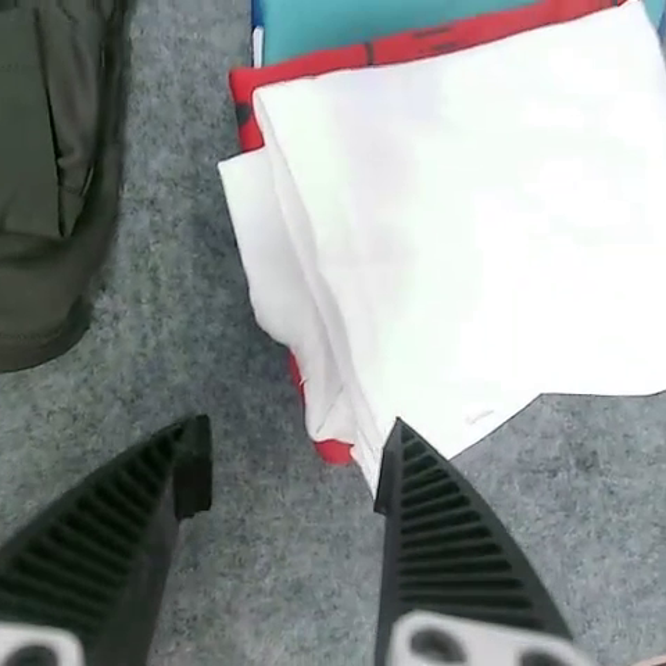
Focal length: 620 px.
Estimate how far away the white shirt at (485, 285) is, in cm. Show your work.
Real size ~ 13.3 cm
Edge pixels: (430, 57), (516, 413)
Size in the image = sqrt((516 - 430)**2 + (413 - 57)**2) = 366 px
Distance from the camera = focal length * real size / size in the image = 620 * 13.3 / 366 = 22.5 cm
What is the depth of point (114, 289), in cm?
24.7
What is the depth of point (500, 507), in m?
0.287
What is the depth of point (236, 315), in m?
0.258
